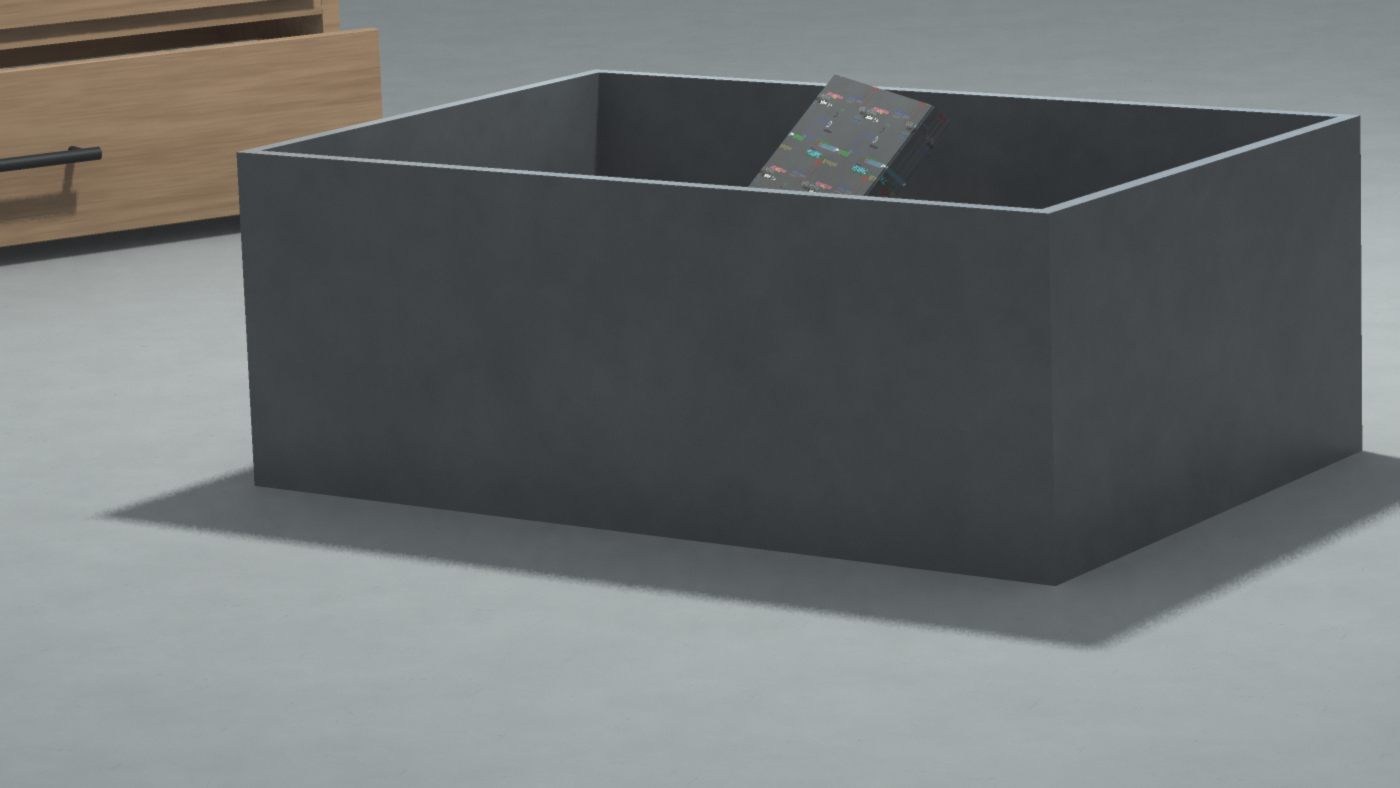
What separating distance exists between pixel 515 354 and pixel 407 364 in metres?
0.09

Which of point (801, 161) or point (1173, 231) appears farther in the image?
point (801, 161)

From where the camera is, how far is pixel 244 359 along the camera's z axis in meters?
3.52

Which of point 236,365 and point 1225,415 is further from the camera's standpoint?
point 236,365

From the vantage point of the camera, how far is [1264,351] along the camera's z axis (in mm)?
2967

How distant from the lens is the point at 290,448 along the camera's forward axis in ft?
10.11

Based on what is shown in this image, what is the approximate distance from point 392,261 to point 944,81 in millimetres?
1882

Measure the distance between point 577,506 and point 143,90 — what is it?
114.1 cm

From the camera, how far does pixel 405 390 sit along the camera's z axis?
301.7cm

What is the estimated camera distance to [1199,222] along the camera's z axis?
9.450 feet

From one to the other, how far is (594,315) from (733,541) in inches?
6.46

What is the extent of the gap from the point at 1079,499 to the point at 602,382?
12.73 inches

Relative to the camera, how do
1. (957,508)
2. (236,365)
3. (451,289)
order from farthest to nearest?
(236,365)
(451,289)
(957,508)

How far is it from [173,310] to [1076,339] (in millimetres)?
1147

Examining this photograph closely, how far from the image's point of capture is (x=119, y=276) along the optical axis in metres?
3.88

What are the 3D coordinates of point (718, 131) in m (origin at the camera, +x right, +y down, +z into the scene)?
(0.013, -0.183, 3.319)

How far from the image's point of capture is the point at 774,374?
9.367ft

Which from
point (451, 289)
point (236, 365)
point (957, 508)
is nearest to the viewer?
point (957, 508)

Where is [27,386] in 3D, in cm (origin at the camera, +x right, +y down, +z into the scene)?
(-48.7, -0.5, 344.9)

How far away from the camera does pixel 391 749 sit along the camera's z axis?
97.67 inches

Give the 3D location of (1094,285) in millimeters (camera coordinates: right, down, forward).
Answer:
(230, -63, 2779)

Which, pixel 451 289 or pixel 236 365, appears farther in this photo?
pixel 236 365

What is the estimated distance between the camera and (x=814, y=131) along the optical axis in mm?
3095
